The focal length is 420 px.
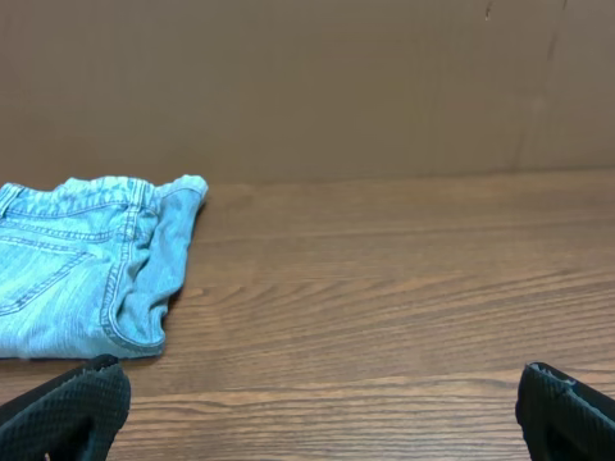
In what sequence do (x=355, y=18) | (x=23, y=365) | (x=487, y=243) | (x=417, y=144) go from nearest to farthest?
(x=23, y=365) < (x=487, y=243) < (x=355, y=18) < (x=417, y=144)

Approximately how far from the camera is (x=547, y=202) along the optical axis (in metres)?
0.539

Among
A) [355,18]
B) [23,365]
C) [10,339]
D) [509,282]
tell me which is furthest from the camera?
[355,18]

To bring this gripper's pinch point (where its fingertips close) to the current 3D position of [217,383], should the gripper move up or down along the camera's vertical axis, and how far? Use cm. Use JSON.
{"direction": "down", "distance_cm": 7.7}

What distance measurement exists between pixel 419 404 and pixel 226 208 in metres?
0.363

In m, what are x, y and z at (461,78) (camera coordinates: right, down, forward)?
(0.208, -0.204, 0.550)

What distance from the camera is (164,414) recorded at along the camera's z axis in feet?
0.930

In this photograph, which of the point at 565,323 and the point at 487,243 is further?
the point at 487,243

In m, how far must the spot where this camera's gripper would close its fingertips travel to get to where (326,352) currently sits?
0.239

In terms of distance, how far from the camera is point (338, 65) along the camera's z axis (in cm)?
53.3

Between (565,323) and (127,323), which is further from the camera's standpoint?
(565,323)

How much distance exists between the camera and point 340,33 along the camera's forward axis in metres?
0.512

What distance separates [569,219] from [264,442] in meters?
0.448

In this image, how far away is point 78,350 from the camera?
306 millimetres

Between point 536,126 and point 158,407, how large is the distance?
60.2cm

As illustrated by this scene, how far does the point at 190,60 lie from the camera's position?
0.523 m

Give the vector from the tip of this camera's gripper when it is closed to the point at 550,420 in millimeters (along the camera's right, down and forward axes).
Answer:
(46, 4, -14)

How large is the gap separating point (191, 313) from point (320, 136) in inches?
12.63

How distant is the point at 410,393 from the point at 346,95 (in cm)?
39.8

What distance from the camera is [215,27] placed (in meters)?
0.502

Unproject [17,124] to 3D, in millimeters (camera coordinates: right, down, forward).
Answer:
(-385, -140, 563)

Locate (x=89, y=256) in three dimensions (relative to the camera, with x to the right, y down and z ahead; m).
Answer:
(-0.212, 0.026, 0.412)

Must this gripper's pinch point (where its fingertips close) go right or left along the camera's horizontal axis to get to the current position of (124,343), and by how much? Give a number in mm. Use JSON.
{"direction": "left", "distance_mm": 135}

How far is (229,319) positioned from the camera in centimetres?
36.5

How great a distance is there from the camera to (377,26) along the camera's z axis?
1.666ft

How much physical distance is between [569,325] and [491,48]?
0.370 metres

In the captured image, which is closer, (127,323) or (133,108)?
(127,323)
